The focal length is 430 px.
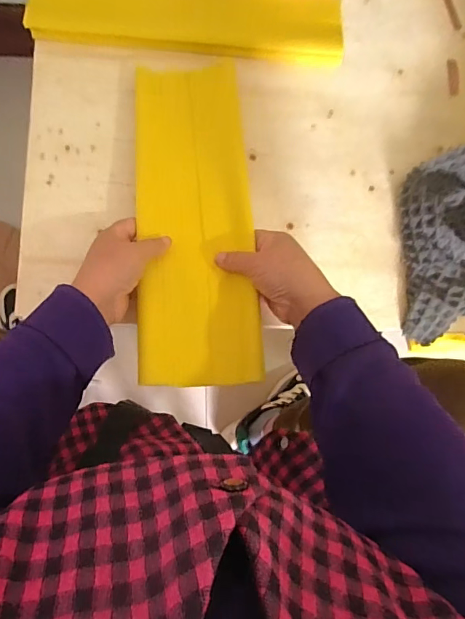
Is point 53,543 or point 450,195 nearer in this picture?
point 53,543

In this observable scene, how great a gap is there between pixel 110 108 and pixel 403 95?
13.78 inches

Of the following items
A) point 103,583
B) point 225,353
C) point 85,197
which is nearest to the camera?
point 103,583

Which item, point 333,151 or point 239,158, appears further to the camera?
point 333,151

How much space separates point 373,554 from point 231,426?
23.15 inches

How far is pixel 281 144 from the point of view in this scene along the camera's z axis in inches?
21.20

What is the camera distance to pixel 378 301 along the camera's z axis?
0.513 meters

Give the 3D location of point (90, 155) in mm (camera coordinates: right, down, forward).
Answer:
(-166, -173, 490)

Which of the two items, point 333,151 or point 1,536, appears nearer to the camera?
point 1,536

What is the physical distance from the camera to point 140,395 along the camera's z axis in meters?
0.824

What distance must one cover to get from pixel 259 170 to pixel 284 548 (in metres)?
0.415

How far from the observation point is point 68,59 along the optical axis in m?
0.508

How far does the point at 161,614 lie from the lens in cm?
16.1

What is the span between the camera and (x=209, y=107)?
1.657 ft

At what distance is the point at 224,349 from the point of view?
1.401 ft

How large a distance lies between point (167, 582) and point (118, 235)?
0.316 metres

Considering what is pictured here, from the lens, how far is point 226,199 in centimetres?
47.5

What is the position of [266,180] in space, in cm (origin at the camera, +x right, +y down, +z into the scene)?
(3.1, -14.4, 52.5)

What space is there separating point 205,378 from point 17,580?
0.859ft

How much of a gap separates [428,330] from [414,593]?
0.322m

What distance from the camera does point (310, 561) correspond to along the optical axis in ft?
0.732

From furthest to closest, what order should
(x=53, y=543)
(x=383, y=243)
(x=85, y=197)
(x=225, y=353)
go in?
(x=383, y=243)
(x=85, y=197)
(x=225, y=353)
(x=53, y=543)

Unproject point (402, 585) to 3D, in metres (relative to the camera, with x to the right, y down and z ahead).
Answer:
(0.089, 0.152, 0.243)
